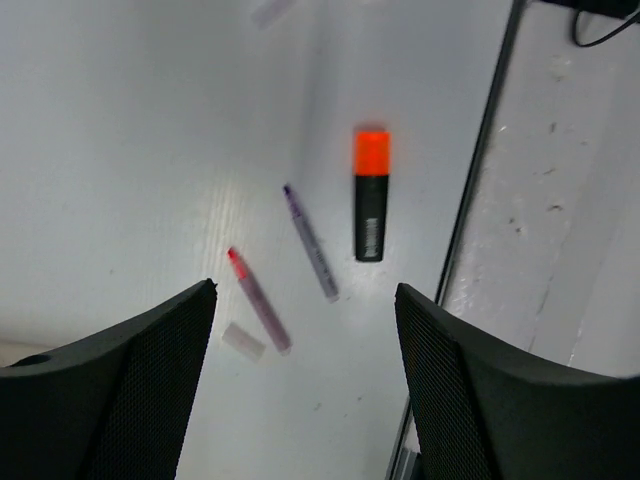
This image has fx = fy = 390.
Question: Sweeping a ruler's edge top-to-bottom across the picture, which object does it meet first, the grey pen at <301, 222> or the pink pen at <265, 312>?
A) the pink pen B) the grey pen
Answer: B

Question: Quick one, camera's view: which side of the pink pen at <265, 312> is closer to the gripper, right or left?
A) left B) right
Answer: B

